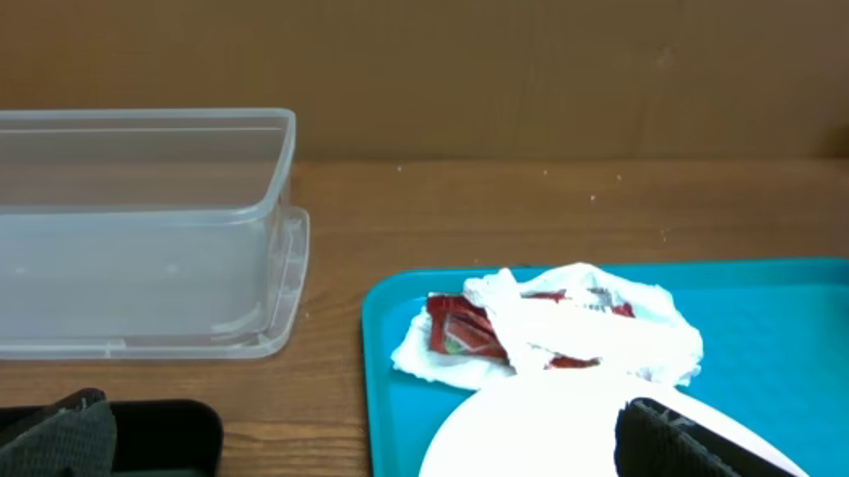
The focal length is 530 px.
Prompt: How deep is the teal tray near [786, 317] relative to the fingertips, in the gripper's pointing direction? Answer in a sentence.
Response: The approach depth from the fingertips to the teal tray is about 23.6 cm.

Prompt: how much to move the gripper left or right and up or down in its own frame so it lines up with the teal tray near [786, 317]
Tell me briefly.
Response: Shift 29.7 cm to the right and 14.5 cm down.

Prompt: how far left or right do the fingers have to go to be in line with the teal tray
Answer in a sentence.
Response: The side offset from the fingertips to the teal tray works out to 29.7 cm to the right.

